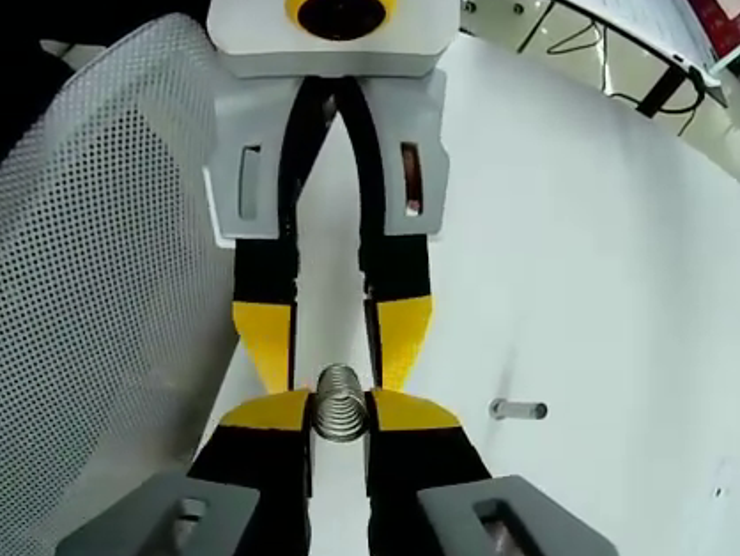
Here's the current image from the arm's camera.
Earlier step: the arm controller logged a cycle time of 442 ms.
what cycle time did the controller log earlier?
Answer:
The controller logged a cycle time of 442 ms.
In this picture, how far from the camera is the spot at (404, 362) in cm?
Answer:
13.8 cm.
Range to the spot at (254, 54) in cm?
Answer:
9.2 cm.
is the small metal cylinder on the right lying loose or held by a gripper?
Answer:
lying loose
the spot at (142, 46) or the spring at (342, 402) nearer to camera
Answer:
The spring at (342, 402).
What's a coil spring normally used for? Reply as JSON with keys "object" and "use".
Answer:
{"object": "coil spring", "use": "storing energy and pushing or pulling back when compressed or stretched"}
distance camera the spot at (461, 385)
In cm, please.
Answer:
26.3 cm.
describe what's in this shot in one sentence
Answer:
Two grippers with black and yellow fingers meet at a metal coil spring above a white surface, with a light mesh-like panel on the left and a small metal cylinder lying to the right.
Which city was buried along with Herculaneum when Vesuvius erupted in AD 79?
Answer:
Pompeii
